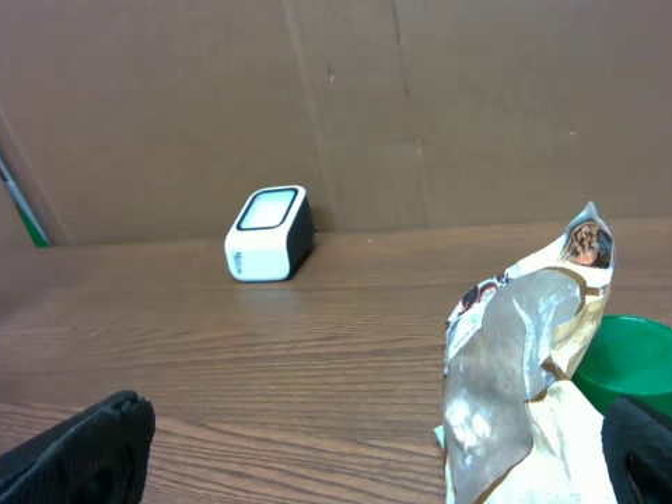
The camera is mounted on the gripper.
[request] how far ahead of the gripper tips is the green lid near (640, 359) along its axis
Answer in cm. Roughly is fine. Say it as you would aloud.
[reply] Twelve centimetres
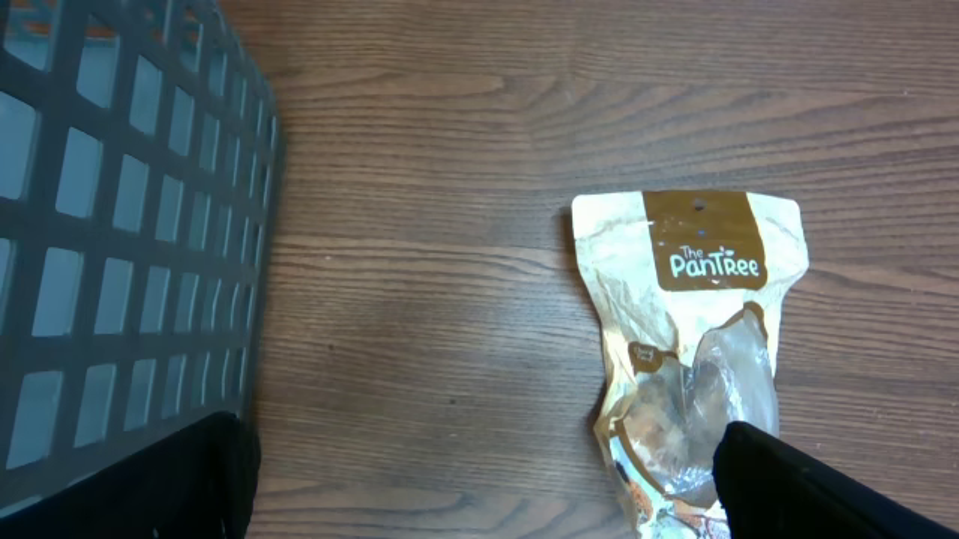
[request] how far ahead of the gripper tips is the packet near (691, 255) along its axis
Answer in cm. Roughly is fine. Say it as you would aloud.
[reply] Nineteen centimetres
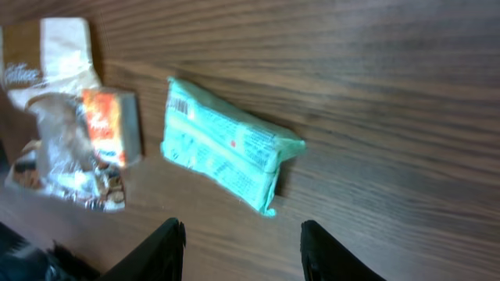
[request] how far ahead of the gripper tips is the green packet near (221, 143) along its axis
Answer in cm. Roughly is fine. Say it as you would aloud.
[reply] Nine centimetres
